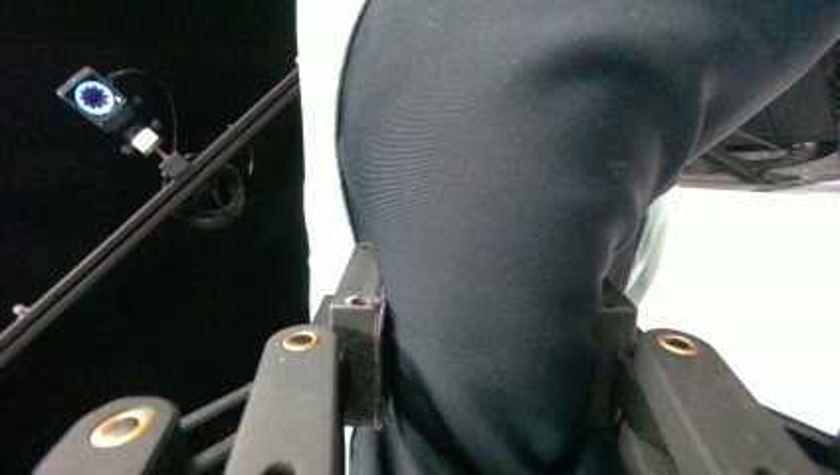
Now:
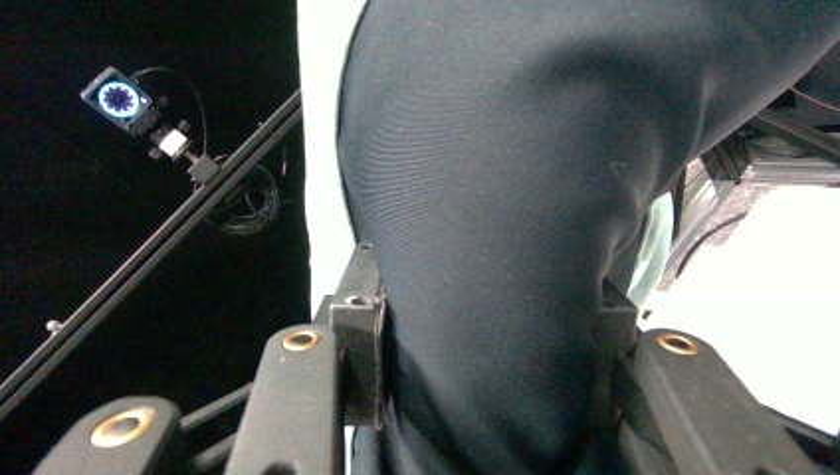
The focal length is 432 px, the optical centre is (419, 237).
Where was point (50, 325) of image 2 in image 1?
[17, 309]
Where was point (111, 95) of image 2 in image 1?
[87, 94]
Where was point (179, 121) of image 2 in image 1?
[151, 120]
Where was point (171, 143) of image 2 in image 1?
[143, 140]
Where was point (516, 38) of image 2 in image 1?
moved
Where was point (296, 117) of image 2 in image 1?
[264, 120]
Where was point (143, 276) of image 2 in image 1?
[112, 264]
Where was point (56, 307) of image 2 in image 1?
[23, 292]
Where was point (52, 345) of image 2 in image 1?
[18, 328]
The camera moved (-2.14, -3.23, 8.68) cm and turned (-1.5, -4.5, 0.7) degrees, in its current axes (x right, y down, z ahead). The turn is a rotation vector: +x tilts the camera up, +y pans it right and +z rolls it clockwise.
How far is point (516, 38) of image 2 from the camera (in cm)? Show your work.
Same point in image 1: it moved, so can't triangulate
Estimated depth ≈ 5.9 cm
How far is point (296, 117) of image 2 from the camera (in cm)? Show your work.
Same point in image 1: (264, 120)
Lens distortion: small
Corrected for the turn = (264, 120) rotated by (1.5, 4.5, -0.7) degrees = (299, 112)
Shift in y = 112 − 117 = -5 px, too small to triangulate
Estimated depth ≈ 80.5 cm
